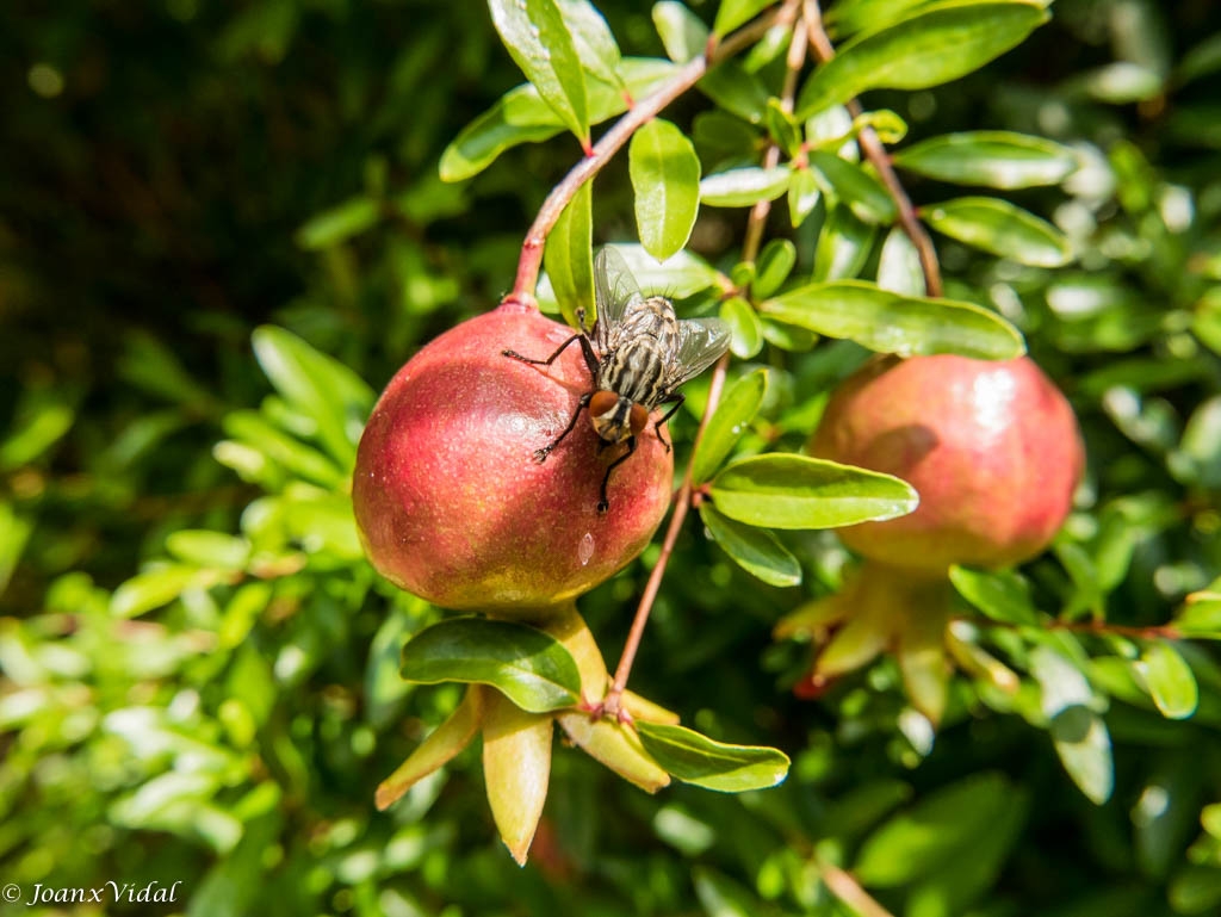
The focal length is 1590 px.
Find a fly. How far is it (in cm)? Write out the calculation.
Pixel: (633, 359)
Edge pixels: (600, 510), (654, 296)
Size in pixels = sqrt((654 - 600)^2 + (510 - 296)^2) = 221 px
Real size: about 1.8 cm
Depth = focal length * real size / size in pixels = 1590 * 1.8 / 221 = 13.0 cm
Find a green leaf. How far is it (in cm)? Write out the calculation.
Pixel: (897, 320)
Edge pixels: (762, 303), (1021, 342)
Size in pixels = sqrt((1021 - 762)^2 + (342 - 303)^2) = 262 px
Real size: about 2.3 cm
Depth = focal length * real size / size in pixels = 1590 * 2.3 / 262 = 14.0 cm
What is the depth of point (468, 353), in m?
0.123
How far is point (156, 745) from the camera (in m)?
0.187
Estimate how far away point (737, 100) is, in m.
0.152
